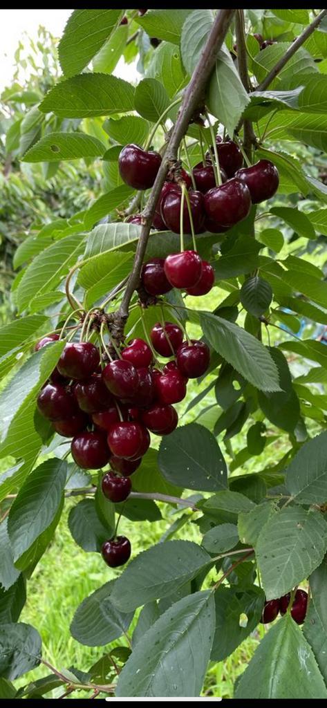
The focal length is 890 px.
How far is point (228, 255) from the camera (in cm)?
58.8
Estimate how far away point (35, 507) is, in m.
0.552
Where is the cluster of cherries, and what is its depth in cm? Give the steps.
Position in the image: (118, 406)
Opposite edges: (103, 557), (146, 264)
Size in the image = √((146 - 103)² + (557 - 264)²) = 296 px
True size ≈ 17.4 cm
Depth = focal length · true size / size in the image = 890 · 17.4 / 296 = 52.3 cm
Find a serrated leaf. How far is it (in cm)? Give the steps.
Position in the image: (36, 505)
Opposite edges: (14, 560), (58, 460)
Size in the image = √((58 - 14)² + (560 - 460)²) = 109 px
True size ≈ 6.8 cm
Depth = focal length · true size / size in the image = 890 · 6.8 / 109 = 55.5 cm
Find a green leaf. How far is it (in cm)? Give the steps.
Position in the image: (173, 651)
Opposite edges: (133, 697), (212, 596)
Size in the image = √((212 - 133)² + (697 - 596)²) = 128 px
True size ≈ 6.8 cm
Depth = focal length · true size / size in the image = 890 · 6.8 / 128 = 47.3 cm
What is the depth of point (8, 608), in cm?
61.2
